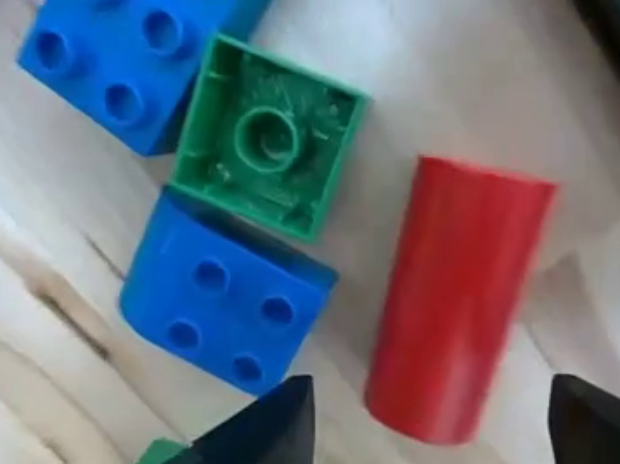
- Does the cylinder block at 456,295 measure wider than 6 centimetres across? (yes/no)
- no
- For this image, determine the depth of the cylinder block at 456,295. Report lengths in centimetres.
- 11.3 centimetres
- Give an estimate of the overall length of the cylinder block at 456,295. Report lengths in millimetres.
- 60 millimetres
